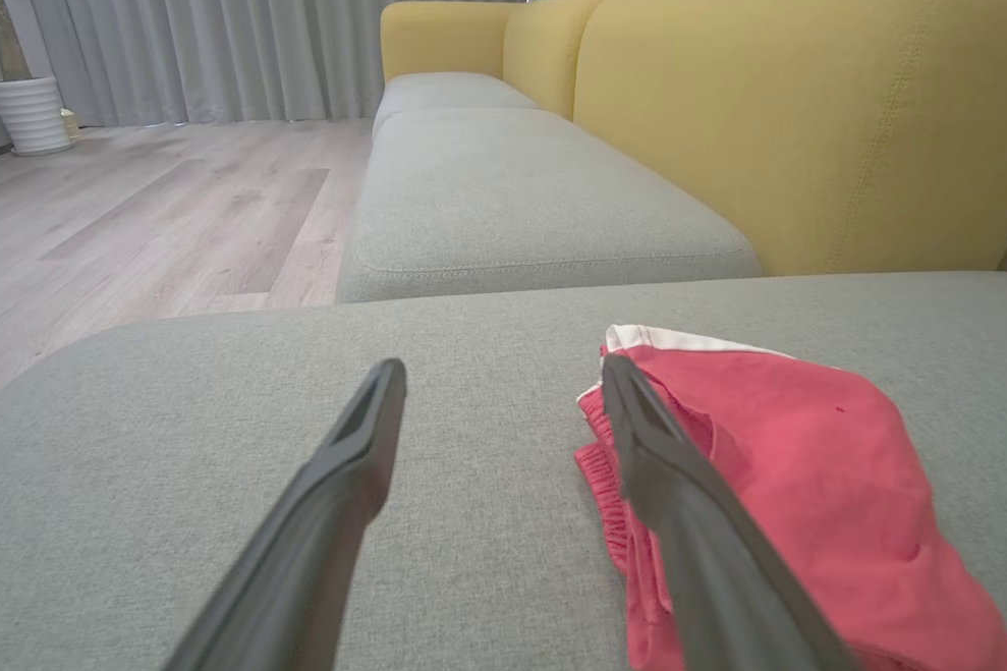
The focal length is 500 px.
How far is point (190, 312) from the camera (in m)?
1.163
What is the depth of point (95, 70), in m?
3.086
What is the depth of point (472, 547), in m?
0.224
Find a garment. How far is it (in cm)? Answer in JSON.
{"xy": [791, 423], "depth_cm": 22.5}
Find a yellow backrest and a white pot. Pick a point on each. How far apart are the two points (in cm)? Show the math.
Yellow backrest: pixel (846, 95), depth ≈ 56.9 cm
White pot: pixel (26, 100), depth ≈ 245.3 cm
Gap across the image ≈ 300.3 cm
Depth gap = 245.3 - 56.9 = 188.4 cm
Total distance = √(gap across the image² + depth gap²) = √(300.3² + 188.4²) = 354.5 cm
